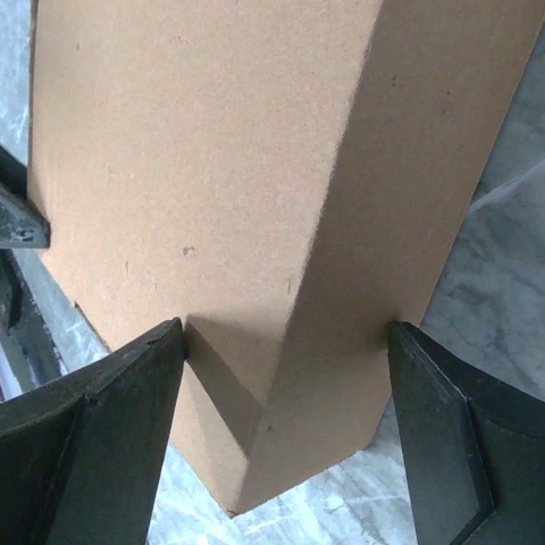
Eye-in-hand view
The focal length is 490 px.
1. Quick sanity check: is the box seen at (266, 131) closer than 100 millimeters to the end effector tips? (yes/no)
yes
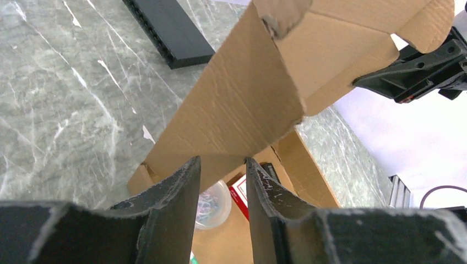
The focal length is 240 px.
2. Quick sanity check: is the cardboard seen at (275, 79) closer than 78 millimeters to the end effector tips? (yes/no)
yes
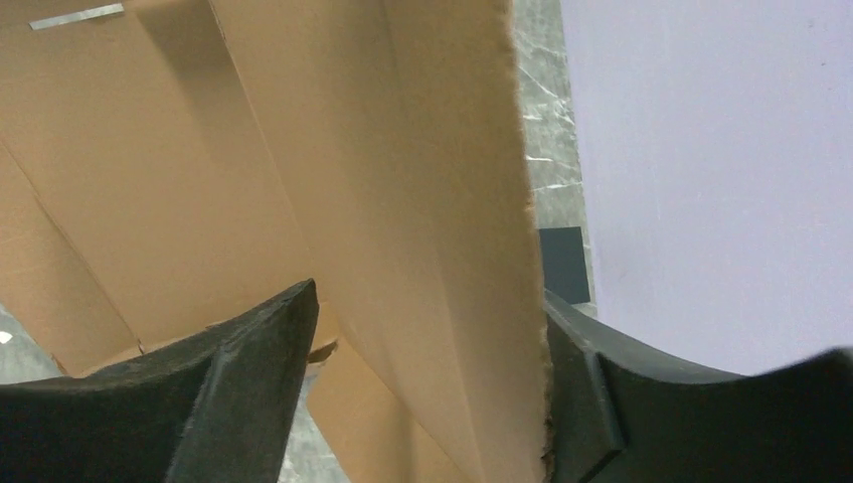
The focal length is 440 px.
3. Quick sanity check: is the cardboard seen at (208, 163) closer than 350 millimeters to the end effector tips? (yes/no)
yes
